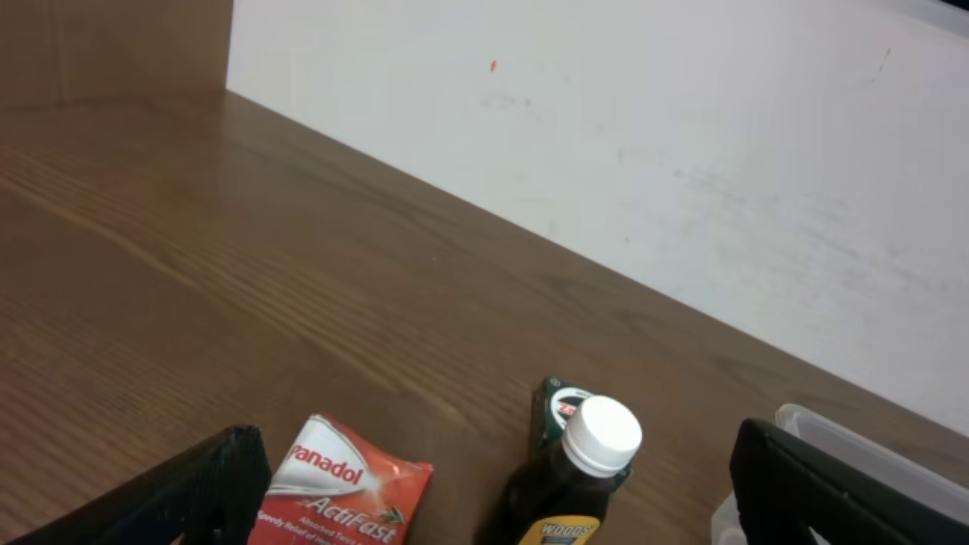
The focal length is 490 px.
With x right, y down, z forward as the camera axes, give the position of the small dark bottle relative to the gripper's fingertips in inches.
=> [1.2, 2.7, 4.8]
